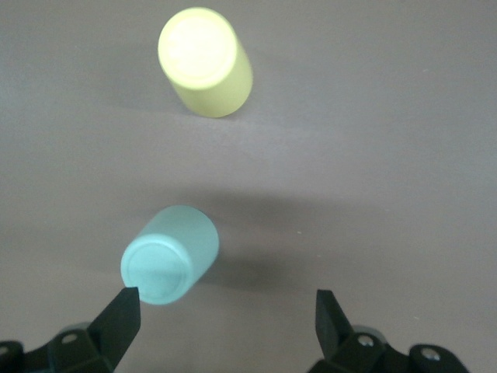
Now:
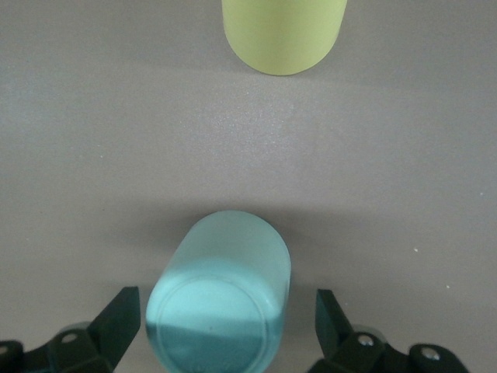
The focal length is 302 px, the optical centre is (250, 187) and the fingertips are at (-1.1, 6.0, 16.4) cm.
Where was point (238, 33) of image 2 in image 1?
[181, 97]
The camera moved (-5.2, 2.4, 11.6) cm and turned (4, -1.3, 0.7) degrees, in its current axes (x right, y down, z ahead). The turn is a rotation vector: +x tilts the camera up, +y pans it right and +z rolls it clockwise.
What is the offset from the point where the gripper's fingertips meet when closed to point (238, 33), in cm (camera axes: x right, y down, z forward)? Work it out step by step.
Match in image 1: (181, 97)
Lens distortion: small
Without the rotation = (181, 97) rotated by (-4, 1.3, -0.7) degrees = (188, 121)
Shift in y = 121 - 33 = 88 px
Pixels from centre = 121 - 187 = -66 px
Depth = (focal length × move down - pixels from centre × move ahead) / shift = (302 × 2.4 - (-66) × 11.6) / 88 = (724.8 - (-765.6)) / 88 = 1490.4 / 88 = 16.9 cm
Right of the camera = (x - centre x) × depth / focal length = (238 - 250) × 16.9 / 302 = -0.7 cm
Down from the camera = (y - centre y) × depth / focal length = (33 - 187) × 16.9 / 302 = -8.6 cm
Offset = (right, down, depth) - fingertips = (-0.7, -8.6, 16.9) - (-1.1, 6.0, 16.4) = (0.4, -14.6, 0.5) cm
Between the fingers? no
